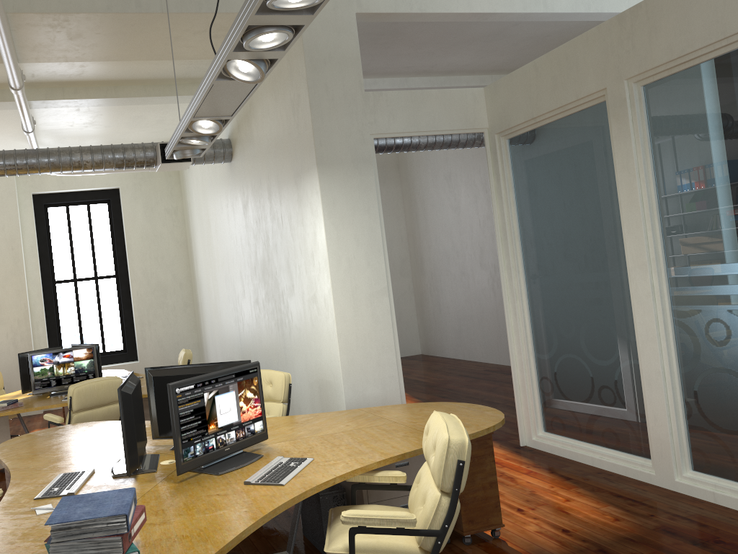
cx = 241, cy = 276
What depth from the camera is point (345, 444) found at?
3945 millimetres

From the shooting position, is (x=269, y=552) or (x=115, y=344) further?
(x=115, y=344)

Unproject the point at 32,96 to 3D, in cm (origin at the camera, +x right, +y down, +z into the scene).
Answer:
(-250, -216, 764)

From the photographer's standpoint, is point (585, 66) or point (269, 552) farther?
point (585, 66)

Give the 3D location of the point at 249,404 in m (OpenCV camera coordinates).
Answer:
(0.05, 0.80, 4.00)

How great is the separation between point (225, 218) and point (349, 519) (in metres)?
6.51

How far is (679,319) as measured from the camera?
4.43 meters

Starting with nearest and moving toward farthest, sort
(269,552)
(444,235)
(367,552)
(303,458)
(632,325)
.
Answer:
(367,552) < (303,458) < (269,552) < (632,325) < (444,235)

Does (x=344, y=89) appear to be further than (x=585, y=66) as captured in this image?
Yes

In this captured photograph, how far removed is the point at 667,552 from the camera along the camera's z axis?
364cm

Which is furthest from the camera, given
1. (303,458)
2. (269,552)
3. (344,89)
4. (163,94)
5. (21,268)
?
(21,268)

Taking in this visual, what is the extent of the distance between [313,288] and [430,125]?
1863mm

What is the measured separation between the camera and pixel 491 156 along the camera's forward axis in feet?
19.9

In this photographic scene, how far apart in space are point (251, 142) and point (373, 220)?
232 centimetres

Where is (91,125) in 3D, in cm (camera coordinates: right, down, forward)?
(-223, -224, 950)

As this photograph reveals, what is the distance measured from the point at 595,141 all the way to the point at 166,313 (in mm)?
8495

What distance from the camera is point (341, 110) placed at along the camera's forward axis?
5.70 meters

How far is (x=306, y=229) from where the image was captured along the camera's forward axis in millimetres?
6030

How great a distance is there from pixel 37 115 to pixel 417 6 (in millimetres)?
5227

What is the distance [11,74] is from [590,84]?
497 centimetres

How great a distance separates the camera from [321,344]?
19.6ft

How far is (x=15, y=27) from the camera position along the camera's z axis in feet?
17.4

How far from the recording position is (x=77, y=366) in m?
7.90
